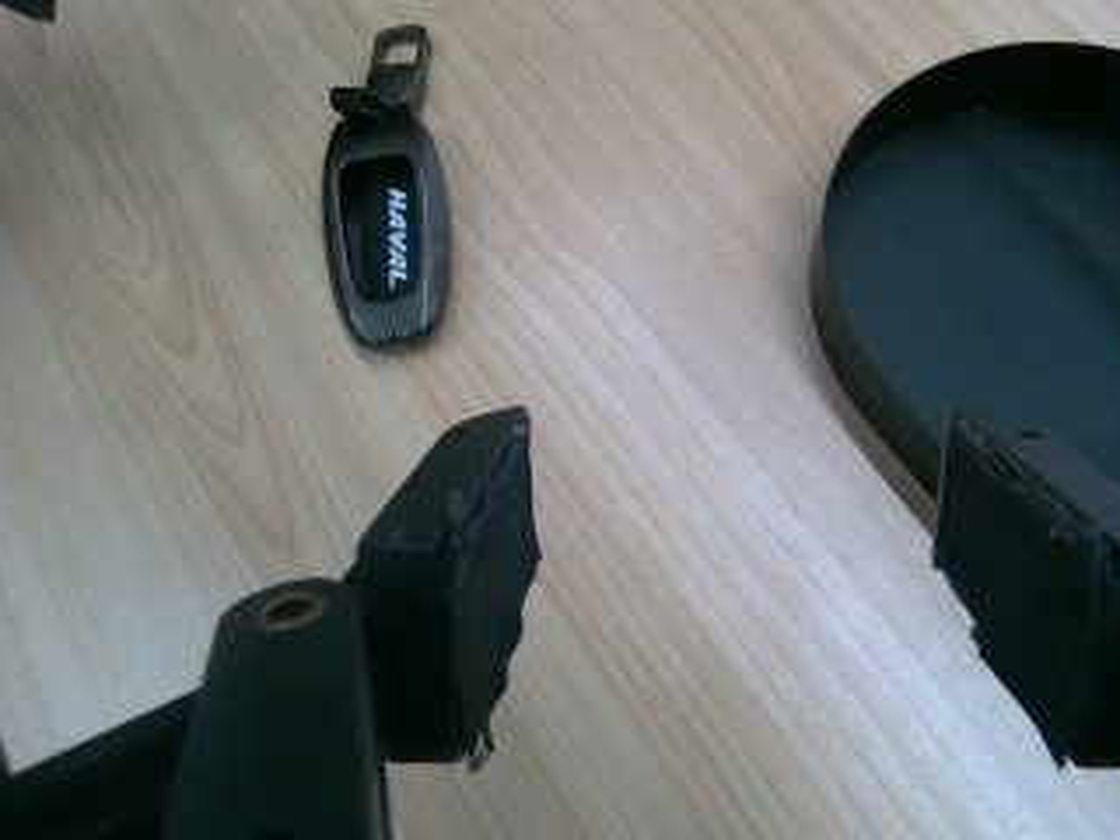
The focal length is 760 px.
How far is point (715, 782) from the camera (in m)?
0.206
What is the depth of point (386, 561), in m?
0.067
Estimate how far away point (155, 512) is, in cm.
23.4
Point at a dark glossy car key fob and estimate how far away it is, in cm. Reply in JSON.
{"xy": [386, 222], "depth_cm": 25.1}
